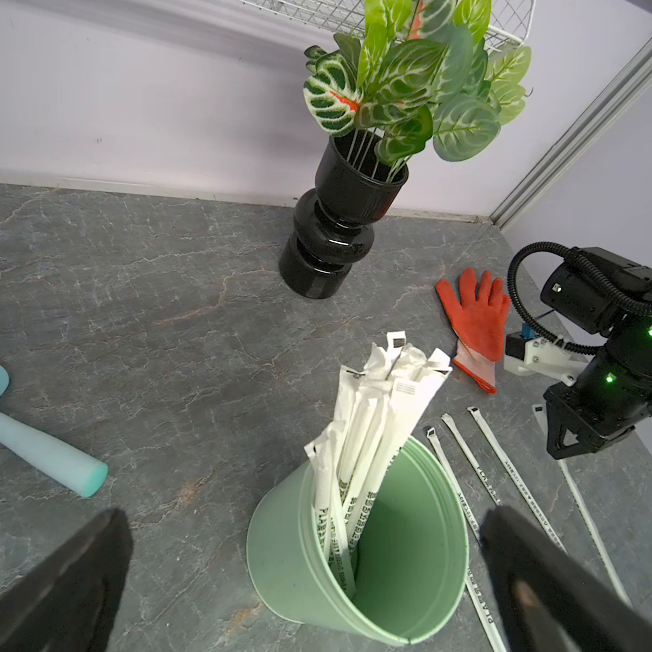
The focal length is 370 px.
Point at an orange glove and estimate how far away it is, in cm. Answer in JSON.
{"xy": [477, 318], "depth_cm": 57.1}
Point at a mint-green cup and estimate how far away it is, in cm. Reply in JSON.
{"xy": [430, 537], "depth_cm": 22.1}
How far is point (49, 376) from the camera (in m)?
0.336
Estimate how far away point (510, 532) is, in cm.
8.4
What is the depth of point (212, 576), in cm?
29.8
